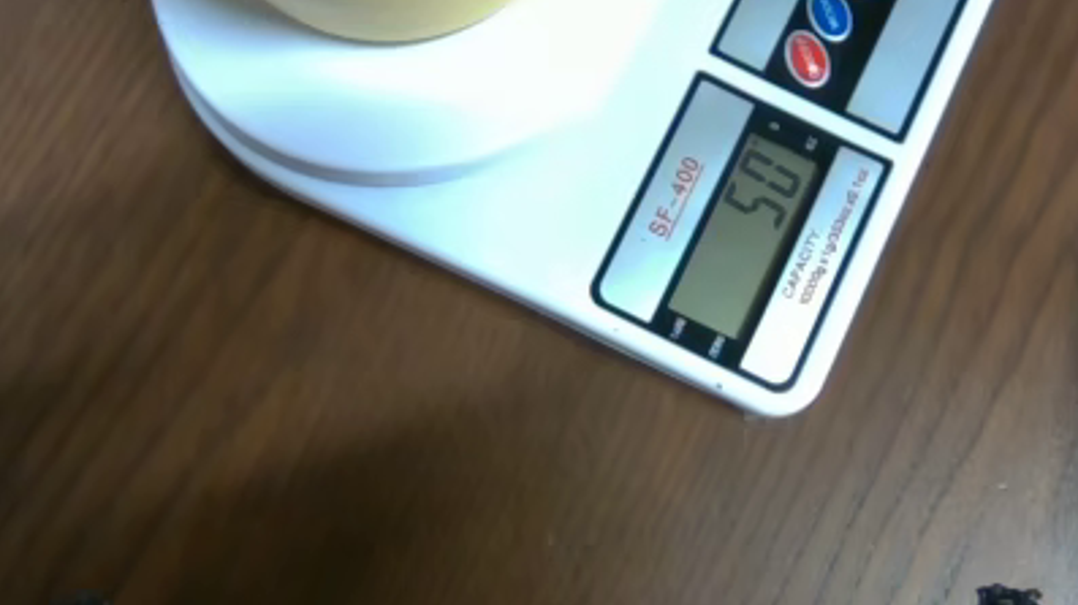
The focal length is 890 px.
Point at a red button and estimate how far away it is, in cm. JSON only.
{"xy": [805, 52], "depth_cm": 23.0}
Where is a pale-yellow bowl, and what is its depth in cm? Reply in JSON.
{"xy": [419, 1], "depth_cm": 19.4}
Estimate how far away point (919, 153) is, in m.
0.226
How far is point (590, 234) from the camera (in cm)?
22.2
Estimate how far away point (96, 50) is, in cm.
27.3
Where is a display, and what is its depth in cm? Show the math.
Pixel: (761, 193)
Endpoints: (704, 323), (786, 148)
Span in the image = √((786 − 704)² + (323 − 148)²) = 193 px
Physical span ≈ 5.0 cm
Depth = focal length × physical span / span in the image = 890 × 5.0 / 193 = 23.1 cm
